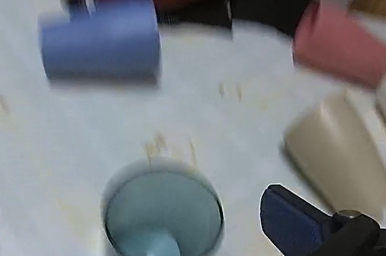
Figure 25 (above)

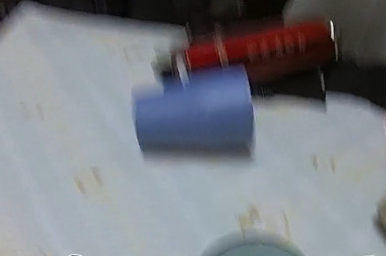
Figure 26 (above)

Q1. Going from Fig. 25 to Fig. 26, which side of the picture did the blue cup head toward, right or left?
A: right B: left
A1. A

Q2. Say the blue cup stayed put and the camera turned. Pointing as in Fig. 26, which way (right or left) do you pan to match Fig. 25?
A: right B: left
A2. A

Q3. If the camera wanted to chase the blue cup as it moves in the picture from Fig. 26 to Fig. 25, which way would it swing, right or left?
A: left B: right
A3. A

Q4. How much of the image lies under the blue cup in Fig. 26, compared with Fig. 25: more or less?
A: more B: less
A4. B

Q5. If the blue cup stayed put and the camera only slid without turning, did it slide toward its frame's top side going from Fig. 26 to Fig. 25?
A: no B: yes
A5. A

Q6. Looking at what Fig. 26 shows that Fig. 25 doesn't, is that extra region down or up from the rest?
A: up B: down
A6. A

